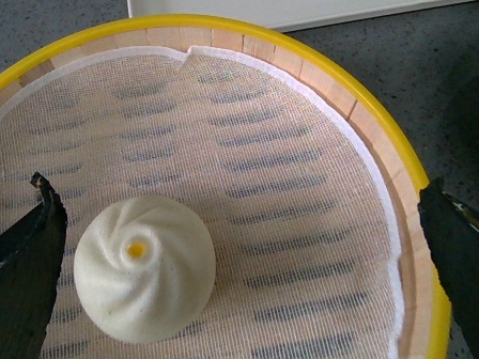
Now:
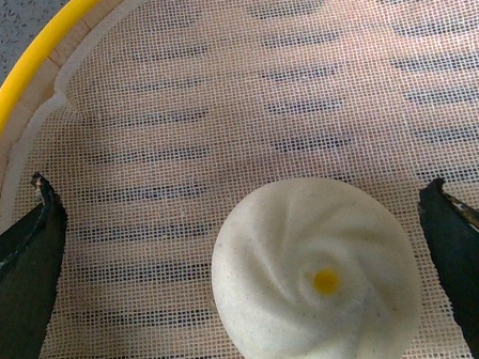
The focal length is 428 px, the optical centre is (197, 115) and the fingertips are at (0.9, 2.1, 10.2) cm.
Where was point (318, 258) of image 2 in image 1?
[132, 236]
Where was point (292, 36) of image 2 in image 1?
[142, 109]
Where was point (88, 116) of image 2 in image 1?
out of view
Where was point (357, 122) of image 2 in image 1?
[186, 162]
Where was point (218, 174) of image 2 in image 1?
[89, 207]
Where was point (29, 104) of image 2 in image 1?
out of view
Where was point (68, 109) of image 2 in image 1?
out of view
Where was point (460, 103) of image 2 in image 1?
[253, 143]
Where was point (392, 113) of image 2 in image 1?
[209, 154]
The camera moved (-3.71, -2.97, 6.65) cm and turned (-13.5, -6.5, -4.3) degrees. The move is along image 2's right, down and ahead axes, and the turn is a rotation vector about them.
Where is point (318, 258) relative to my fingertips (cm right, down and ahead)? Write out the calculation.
Same point in image 1: (132, 236)
Lens distortion: small
Corrected for the turn = (132, 236) rotated by (13.5, 6.5, 4.3) degrees = (178, 128)
Parallax in x = 178 − 318 = -140 px
Pixels from centre = 178 − 197 = -19 px
Depth = (focal length × move right − pixels from centre × move ahead) ÷ parallax = (428 × (-3.71) − (-19) × 6.65) ÷ (-140) = (-1587.88 − (-126.35)) ÷ (-140) = -1461.53 ÷ (-140) = 10.4 cm
Right of the camera = (x − centre x) × depth ÷ focal length = (318 − 197) × 10.4 ÷ 428 = 2.9 cm
Down from the camera = (y − centre y) × depth ÷ focal length = (258 − 115) × 10.4 ÷ 428 = 3.5 cm
From the fingertips = (right, down, depth) − fingertips = (2.9, 3.5, 10.4) − (0.9, 2.1, 10.2) = (2.0, 1.4, 0.2) cm
If I closed now, would that point be between the fingertips? maybe
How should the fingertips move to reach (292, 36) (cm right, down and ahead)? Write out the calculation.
Same point in image 1: (142, 109)
Lens distortion: small
Corrected for the turn = (142, 109) rotated by (13.5, 6.5, 4.3) degrees = (195, 4)
Parallax in x = 195 − 292 = -97 px
Pixels from centre = 195 − 197 = -2 px
Depth = (focal length × move right − pixels from centre × move ahead) ÷ parallax = (428 × (-3.71) − (-2) × 6.65) ÷ (-97) = (-1587.88 − (-13.3)) ÷ (-97) = -1574.58 ÷ (-97) = 16.2 cm
Right of the camera = (x − centre x) × depth ÷ focal length = (292 − 197) × 16.2 ÷ 428 = 3.6 cm
Down from the camera = (y − centre y) × depth ÷ focal length = (36 − 115) × 16.2 ÷ 428 = -3.0 cm
From the fingertips = (right, down, depth) − fingertips = (3.6, -3.0, 16.2) − (0.9, 2.1, 10.2) = (2.7, -5.1, 6.0) cm
If I closed now, would that point be between the fingertips? no
